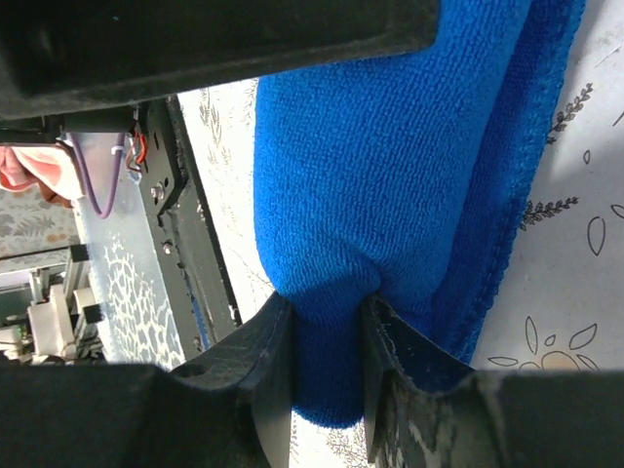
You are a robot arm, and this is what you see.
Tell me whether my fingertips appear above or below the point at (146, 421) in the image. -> above
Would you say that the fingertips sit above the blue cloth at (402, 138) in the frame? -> no
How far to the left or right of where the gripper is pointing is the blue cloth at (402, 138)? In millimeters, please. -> right by 17
